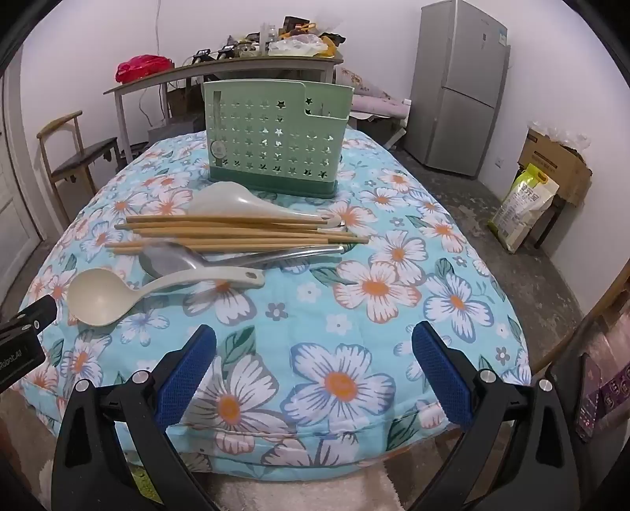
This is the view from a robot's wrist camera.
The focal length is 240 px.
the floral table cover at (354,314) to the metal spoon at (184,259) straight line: 14.6 centimeters.
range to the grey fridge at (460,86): 124.8 centimeters.
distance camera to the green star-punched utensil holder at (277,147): 25.7 centimeters.
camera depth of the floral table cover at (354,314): 17.2 centimeters.
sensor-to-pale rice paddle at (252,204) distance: 23.9 centimeters.
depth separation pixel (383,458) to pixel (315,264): 10.2 centimeters.
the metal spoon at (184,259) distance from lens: 18.7 centimeters.
